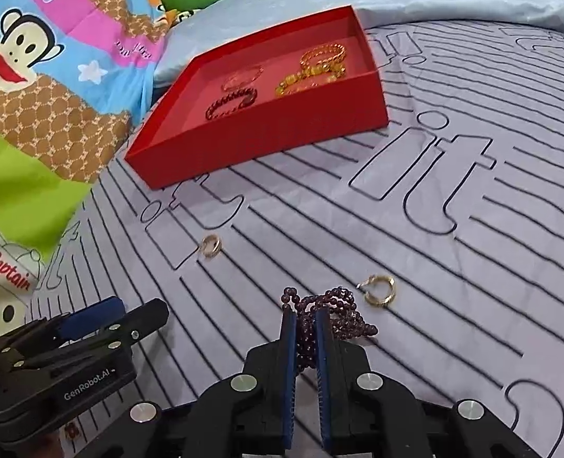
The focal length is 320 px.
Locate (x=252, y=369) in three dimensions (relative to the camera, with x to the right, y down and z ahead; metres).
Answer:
(-0.009, 0.039, 0.084)

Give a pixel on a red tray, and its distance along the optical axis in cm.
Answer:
(274, 134), 25.4 cm

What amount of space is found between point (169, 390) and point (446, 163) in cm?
23.4

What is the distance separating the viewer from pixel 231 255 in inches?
8.81

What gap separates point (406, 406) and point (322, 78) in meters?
0.34

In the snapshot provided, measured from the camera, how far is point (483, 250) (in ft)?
0.50

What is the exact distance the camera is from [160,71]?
0.52 m

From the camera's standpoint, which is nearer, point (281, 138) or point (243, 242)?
point (243, 242)

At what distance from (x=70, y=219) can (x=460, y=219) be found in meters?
0.48

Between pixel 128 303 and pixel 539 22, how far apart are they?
58.0 centimetres

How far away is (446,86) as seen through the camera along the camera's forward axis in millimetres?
247

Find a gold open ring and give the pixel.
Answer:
(211, 246)

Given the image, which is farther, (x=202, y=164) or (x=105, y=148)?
(x=105, y=148)

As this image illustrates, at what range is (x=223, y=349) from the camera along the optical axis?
18.2 centimetres

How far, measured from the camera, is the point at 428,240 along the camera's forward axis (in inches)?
6.75

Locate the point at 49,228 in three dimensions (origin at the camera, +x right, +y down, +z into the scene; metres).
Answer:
(-0.343, -0.004, 0.388)

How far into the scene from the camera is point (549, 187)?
15.3 centimetres

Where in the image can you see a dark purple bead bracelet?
(342, 307)

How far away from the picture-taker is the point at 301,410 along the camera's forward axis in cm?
14.4

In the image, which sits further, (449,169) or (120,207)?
(120,207)
